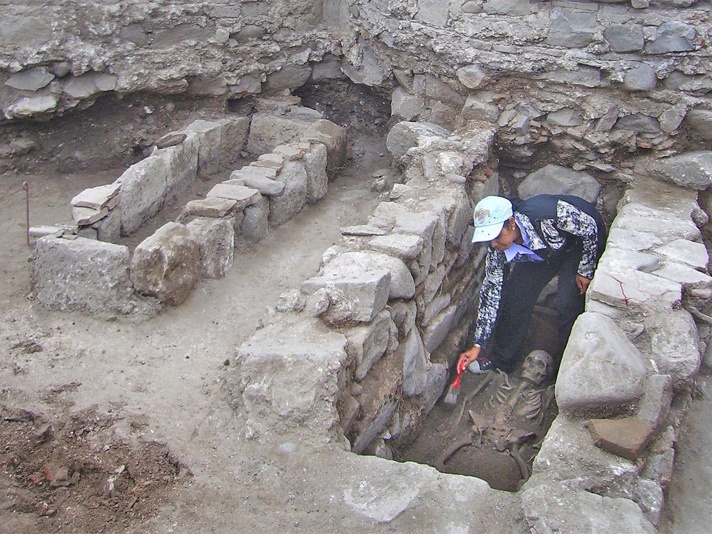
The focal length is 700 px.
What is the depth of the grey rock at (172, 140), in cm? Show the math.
Edge pixels: (154, 143), (187, 135)
Real size: about 26.7 cm
Size in the image = sqrt((187 - 154)^2 + (143 - 135)^2) = 34 px
Depth = focal length * real size / size in the image = 700 * 26.7 / 34 = 549.7 cm
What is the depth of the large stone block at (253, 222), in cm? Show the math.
Edge pixels: (259, 199), (259, 241)
Real size: about 31.6 cm
Size in the image = 241 - 199 = 42 px
Depth = focal length * real size / size in the image = 700 * 31.6 / 42 = 526.7 cm
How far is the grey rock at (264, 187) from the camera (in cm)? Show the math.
Edge pixels: (243, 178), (284, 189)
Real size: about 32.8 cm
Size in the image = sqrt((284 - 243)^2 + (189 - 178)^2) = 42 px
Depth = focal length * real size / size in the image = 700 * 32.8 / 42 = 546.7 cm
